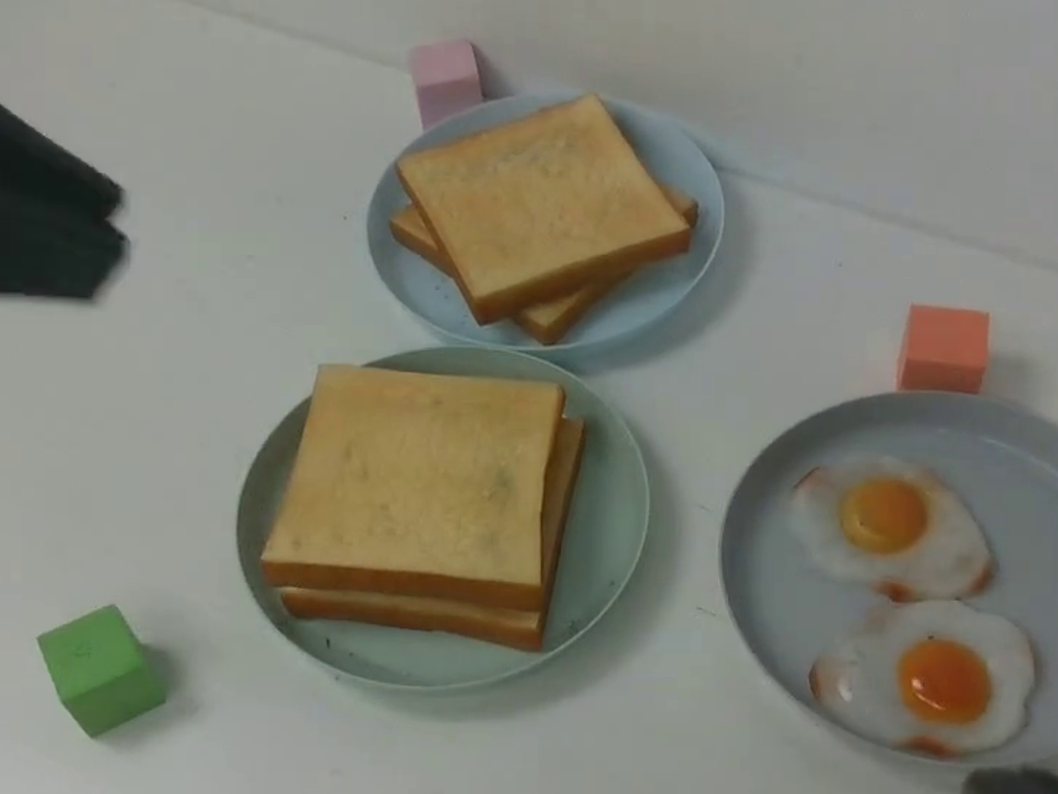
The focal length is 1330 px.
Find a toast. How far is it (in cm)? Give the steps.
Pixel: (537, 197)
Edges: (438, 243), (643, 166)
Size in the image = sqrt((643 - 438)**2 + (243 - 166)**2) = 219 px
Actual size ~ 11.5 cm
Depth = focal length * actual size / size in the image = 1330 * 11.5 / 219 = 69.8 cm
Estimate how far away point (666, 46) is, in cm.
69.4
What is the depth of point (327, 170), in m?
0.76
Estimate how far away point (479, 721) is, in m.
0.56
